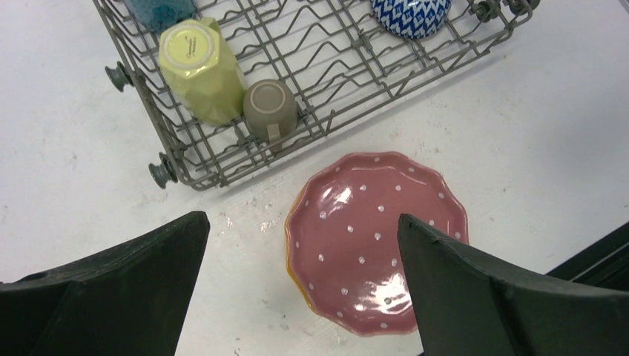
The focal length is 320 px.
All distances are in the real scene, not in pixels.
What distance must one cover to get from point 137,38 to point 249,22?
15.3 centimetres

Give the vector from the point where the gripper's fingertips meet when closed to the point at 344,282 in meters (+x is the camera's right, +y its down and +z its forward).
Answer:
(0.040, 0.093, 0.202)

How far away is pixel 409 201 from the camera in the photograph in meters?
0.363

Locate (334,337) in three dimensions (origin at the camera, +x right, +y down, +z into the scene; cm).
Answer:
(2.7, 18.7, 38.4)

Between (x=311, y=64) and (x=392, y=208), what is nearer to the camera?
(x=392, y=208)

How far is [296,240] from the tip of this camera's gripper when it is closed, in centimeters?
20.6

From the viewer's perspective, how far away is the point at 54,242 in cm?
38.3

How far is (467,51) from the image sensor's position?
1.483 ft

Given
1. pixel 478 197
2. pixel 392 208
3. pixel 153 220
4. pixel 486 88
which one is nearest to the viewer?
pixel 392 208

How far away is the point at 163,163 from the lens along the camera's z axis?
1.036 ft

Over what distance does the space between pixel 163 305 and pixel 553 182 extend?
0.504 m

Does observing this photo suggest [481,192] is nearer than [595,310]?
No

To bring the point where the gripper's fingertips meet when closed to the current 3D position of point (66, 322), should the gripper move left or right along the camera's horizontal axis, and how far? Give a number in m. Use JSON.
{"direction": "left", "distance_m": 0.045}

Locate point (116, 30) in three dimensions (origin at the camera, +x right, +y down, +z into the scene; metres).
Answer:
(-0.229, -0.176, 0.370)

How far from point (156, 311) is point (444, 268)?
0.091 meters

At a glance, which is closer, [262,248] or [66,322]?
[66,322]

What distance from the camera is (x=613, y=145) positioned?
44.9 cm

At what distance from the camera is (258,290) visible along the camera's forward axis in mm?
388

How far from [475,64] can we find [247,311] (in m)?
0.457

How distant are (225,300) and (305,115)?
25.1cm

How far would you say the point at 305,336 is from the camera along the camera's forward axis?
1.254ft

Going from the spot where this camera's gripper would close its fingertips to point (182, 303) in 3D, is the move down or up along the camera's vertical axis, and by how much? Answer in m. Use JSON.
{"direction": "down", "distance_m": 0.030}

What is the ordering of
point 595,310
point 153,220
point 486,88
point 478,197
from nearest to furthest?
1. point 595,310
2. point 153,220
3. point 478,197
4. point 486,88

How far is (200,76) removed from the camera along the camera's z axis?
309mm

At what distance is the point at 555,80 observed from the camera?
18.21 inches

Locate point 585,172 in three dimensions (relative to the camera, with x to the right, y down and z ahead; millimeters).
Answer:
(379, -13, 440)

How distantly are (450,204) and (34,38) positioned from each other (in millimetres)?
572
